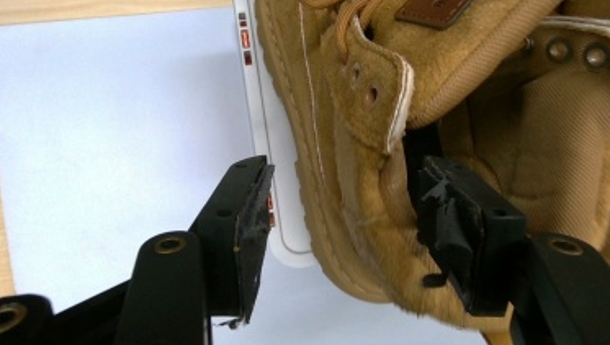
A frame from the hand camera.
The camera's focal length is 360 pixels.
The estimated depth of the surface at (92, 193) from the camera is 38.5cm.
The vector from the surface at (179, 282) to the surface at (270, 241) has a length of 17.5cm.
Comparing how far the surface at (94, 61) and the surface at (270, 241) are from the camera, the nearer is the surface at (270, 241).
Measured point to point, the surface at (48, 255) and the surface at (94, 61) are 21.2cm apart.
